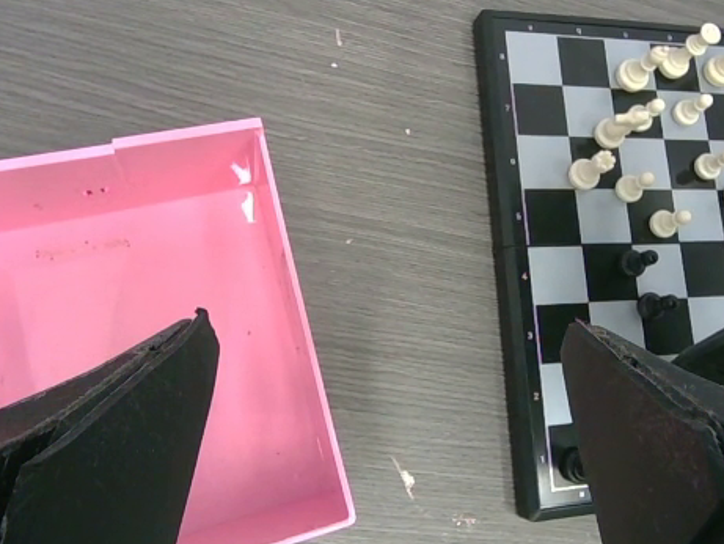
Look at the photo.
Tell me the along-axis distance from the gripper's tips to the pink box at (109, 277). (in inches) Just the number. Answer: 4.1
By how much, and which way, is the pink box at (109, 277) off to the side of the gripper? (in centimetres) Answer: 14.0 left
